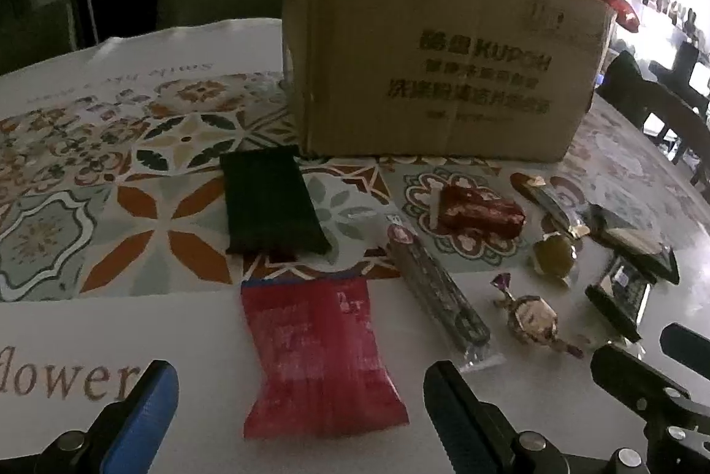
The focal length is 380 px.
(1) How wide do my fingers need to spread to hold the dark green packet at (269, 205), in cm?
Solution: approximately 4.7 centimeters
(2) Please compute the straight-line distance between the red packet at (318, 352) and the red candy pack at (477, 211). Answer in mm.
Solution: approximately 124 millimeters
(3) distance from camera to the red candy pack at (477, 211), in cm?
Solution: approximately 18.9 centimeters
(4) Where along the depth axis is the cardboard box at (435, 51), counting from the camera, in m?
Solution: approximately 0.187 meters
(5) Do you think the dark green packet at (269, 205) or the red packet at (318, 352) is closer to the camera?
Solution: the red packet
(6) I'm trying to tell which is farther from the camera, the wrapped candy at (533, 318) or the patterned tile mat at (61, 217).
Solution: the patterned tile mat
